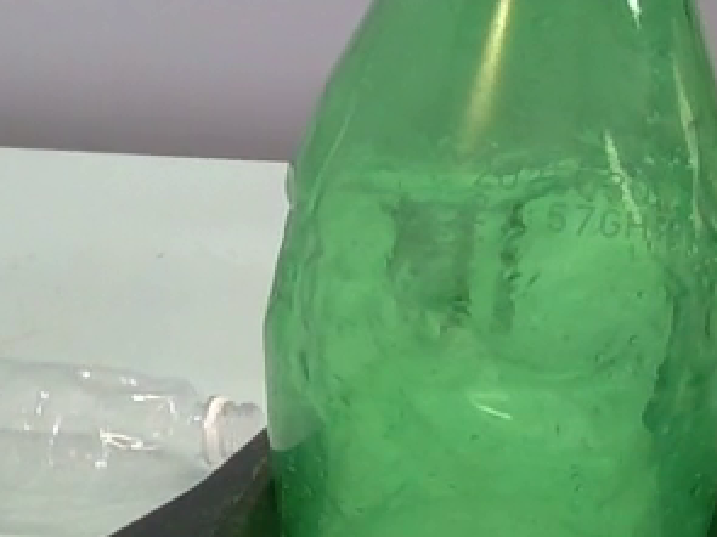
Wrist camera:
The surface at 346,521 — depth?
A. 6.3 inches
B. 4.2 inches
B
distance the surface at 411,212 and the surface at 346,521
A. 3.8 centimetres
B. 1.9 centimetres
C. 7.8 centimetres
A
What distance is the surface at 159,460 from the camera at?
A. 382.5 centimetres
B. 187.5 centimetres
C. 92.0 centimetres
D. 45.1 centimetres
D
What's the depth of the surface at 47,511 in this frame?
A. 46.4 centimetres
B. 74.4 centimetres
A
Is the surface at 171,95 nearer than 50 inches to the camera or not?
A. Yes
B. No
A
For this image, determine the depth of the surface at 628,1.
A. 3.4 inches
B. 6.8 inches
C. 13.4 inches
A
